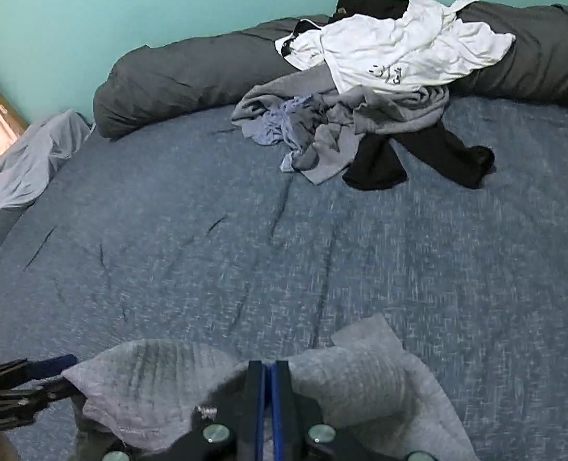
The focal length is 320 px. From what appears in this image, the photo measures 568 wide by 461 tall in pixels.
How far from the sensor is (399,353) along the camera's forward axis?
1.050 feet

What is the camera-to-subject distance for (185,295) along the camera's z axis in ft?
1.53

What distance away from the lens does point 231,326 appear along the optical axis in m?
0.41

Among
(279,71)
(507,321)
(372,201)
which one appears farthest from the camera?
(279,71)

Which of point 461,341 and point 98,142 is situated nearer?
point 461,341

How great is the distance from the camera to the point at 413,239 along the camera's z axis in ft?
1.44

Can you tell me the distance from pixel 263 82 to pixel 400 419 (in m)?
0.83

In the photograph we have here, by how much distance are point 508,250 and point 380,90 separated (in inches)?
16.34

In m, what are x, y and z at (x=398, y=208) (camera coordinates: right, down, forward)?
(0.180, -0.040, 0.485)

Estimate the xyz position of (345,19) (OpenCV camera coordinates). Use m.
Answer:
(0.168, -0.577, 0.713)

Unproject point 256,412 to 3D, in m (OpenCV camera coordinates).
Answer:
(-0.008, 0.053, 0.083)

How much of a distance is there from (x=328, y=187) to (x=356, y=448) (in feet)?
1.68

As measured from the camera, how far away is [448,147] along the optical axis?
1.765ft

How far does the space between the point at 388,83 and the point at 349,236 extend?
383 millimetres

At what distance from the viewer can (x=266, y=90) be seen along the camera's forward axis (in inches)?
30.75

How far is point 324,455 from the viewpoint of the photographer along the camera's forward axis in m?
0.07

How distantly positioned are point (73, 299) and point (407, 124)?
761 mm

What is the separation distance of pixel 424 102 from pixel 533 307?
0.49 m

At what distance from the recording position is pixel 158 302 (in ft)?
1.55

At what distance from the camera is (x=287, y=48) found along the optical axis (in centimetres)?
77.1

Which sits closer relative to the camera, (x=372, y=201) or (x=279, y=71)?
(x=372, y=201)

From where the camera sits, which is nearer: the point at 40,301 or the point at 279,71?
the point at 40,301

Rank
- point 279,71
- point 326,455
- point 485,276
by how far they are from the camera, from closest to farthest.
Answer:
point 326,455, point 485,276, point 279,71
